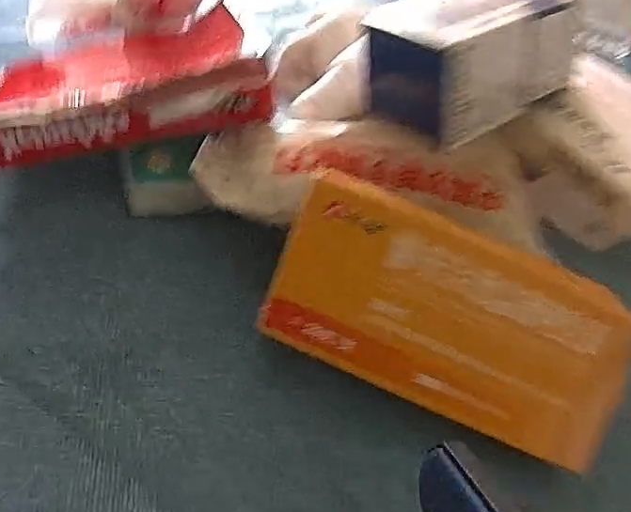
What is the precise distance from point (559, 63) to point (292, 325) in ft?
0.41

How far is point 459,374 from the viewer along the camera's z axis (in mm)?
149

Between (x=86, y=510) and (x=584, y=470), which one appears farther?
(x=584, y=470)

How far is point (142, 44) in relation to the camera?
0.672 ft

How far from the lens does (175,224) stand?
0.19 m

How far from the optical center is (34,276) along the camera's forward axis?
16.6cm

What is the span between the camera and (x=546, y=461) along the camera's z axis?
0.515 feet

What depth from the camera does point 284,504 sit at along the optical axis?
13.5cm

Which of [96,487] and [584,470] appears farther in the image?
[584,470]

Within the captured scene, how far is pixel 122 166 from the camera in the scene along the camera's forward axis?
19.2cm

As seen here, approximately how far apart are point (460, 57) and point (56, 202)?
0.468ft

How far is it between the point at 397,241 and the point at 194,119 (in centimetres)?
7.9

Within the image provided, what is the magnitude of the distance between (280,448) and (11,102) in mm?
140

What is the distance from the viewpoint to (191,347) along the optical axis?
161 millimetres

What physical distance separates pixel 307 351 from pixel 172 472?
4.8cm

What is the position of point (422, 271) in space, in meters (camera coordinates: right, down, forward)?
(0.028, 0.004, 0.149)

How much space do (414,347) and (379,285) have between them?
19 millimetres

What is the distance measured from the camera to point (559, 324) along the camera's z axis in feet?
0.48

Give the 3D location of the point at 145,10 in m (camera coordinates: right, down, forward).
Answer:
(-0.067, -0.104, 0.220)

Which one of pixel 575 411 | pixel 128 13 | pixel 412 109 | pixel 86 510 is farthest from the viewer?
pixel 128 13

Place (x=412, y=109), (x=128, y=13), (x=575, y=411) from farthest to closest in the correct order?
(x=128, y=13) > (x=412, y=109) > (x=575, y=411)

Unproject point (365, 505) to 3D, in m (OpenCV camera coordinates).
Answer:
(0.015, 0.063, 0.139)
